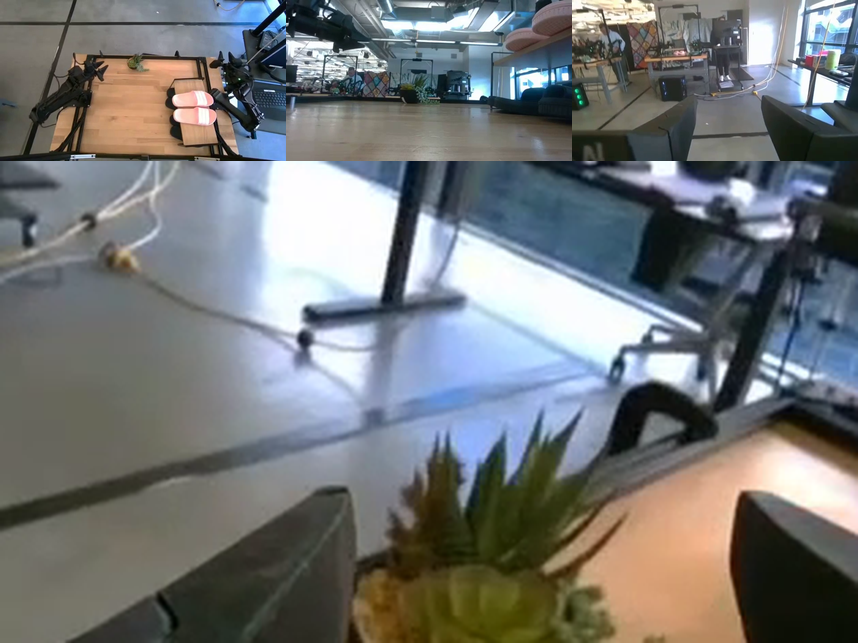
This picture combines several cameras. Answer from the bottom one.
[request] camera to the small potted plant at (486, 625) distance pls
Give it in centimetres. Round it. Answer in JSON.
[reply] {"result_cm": 33}
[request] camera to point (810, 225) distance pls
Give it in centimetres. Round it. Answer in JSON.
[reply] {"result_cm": 112}
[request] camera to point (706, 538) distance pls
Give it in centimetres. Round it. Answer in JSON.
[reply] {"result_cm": 57}
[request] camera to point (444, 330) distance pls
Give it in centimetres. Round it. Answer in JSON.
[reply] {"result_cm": 322}
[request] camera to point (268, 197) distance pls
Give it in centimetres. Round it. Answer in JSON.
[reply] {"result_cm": 431}
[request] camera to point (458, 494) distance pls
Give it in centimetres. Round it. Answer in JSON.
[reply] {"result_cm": 38}
